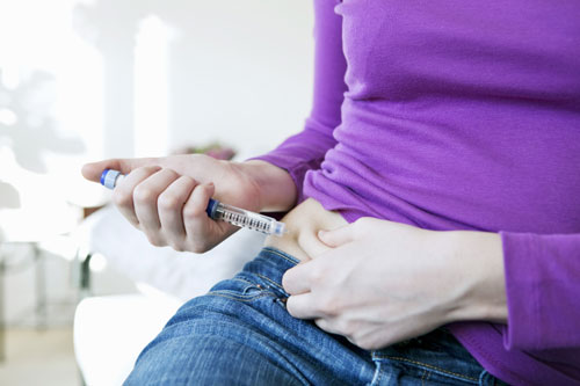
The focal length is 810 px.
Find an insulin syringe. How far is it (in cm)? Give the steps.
Position in the image: (217, 211)
Endpoints: (101, 174), (284, 230)
Size in pixels = sqrt((284 - 101)**2 + (230 - 174)**2) = 191 px
Physical size ~ 15.8 cm
Distance = focal length * physical size / size in pixels = 810 * 15.8 / 191 = 67.0 cm
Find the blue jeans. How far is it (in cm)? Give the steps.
Position in the image: (285, 346)
Endpoints: (164, 332), (498, 380)
Size in pixels = sqrt((498 - 164)**2 + (380 - 332)**2) = 337 px
Physical size ~ 25.2 cm
Distance = focal length * physical size / size in pixels = 810 * 25.2 / 337 = 60.6 cm
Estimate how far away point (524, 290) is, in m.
0.543
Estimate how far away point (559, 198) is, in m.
0.607
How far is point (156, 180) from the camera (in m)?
0.653
